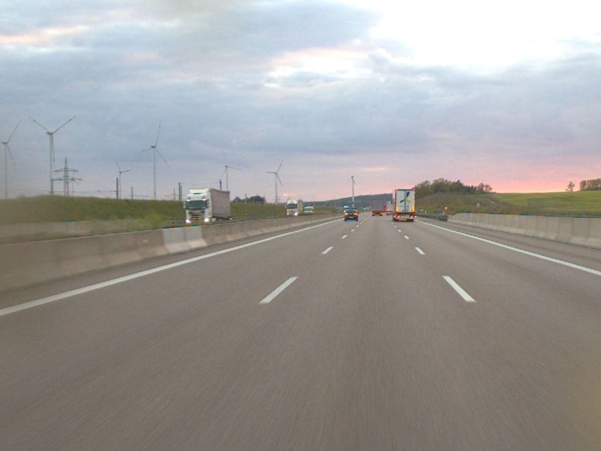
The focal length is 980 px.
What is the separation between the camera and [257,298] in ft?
57.4

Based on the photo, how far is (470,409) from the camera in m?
7.65

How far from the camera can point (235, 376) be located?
9337mm

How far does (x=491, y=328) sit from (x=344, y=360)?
11.0 feet

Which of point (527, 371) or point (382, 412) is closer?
point (382, 412)

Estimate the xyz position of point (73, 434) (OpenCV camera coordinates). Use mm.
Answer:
(-1567, 1382, 7067)

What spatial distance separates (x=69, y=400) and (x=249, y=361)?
2.29 meters

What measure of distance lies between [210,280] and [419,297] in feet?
20.5

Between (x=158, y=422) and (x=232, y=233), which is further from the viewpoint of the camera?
(x=232, y=233)

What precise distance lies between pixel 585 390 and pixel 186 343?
16.8 feet

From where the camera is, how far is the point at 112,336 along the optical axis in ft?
41.5

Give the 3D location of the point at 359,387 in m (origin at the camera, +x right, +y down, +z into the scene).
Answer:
(0.52, 1.36, 8.67)

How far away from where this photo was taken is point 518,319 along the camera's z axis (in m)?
13.9

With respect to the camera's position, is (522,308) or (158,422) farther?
(522,308)

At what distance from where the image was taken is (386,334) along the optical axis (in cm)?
1240

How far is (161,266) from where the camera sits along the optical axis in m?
27.0

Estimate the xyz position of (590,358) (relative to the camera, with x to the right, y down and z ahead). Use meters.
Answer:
(3.05, 1.34, 10.12)

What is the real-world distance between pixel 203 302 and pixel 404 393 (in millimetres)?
8978

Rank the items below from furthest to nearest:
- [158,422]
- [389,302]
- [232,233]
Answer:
[232,233] → [389,302] → [158,422]

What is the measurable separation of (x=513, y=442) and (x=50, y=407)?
12.2 ft

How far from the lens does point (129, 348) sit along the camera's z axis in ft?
37.2

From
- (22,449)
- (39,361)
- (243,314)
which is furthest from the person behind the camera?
(243,314)

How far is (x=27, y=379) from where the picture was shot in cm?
939
